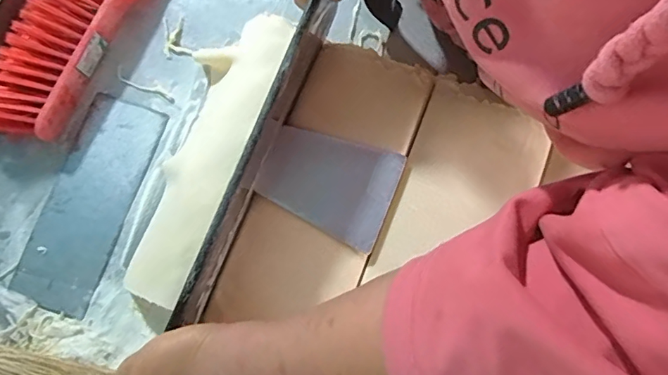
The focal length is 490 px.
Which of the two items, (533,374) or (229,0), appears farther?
(229,0)

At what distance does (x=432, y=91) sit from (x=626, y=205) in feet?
0.923

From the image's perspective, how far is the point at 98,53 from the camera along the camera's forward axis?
457 mm

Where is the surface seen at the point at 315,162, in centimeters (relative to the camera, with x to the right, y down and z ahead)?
(-1.5, -2.1, 40.2)

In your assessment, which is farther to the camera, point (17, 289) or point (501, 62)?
point (17, 289)

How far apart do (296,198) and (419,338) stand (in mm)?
210

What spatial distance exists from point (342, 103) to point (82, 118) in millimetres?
247

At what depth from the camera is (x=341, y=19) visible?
18.45 inches

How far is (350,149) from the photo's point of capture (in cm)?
40.4

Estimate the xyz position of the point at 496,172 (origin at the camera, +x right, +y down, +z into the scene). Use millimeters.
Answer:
(132, -12, 396)

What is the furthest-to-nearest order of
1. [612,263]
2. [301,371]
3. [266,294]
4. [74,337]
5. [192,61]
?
[192,61], [74,337], [266,294], [301,371], [612,263]

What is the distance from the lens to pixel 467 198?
39.2cm

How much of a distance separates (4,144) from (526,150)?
1.523 ft

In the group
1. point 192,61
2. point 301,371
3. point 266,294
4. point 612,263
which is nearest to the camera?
point 612,263

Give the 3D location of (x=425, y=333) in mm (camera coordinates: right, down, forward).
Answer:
(38, 61, 203)

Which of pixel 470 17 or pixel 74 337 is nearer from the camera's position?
pixel 470 17

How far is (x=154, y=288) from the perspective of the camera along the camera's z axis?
0.383 meters

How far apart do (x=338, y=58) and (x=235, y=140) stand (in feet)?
0.369

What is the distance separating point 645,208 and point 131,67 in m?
0.445

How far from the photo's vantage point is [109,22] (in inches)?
17.70

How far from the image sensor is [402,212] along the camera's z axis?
39.6 cm

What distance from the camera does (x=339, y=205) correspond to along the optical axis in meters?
0.394

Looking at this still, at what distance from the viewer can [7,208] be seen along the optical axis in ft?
1.437
